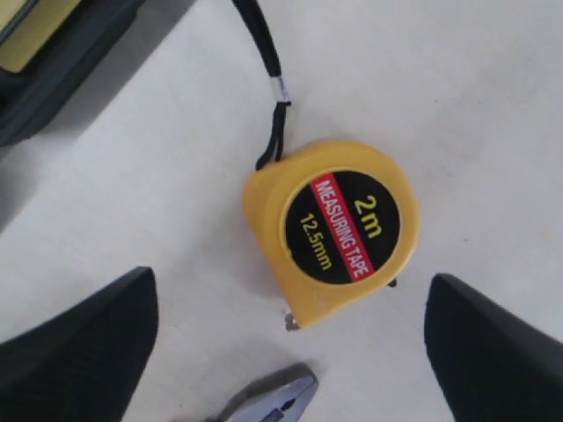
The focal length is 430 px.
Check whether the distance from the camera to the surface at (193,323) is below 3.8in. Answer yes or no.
No.

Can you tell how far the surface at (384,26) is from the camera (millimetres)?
About 166mm.

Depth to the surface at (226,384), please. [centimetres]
It's roughly 18.7cm from the lens.

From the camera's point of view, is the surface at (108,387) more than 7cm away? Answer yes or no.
Yes.

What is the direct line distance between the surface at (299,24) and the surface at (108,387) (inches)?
roughly 5.2in

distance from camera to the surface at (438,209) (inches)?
Looks like 7.2in.

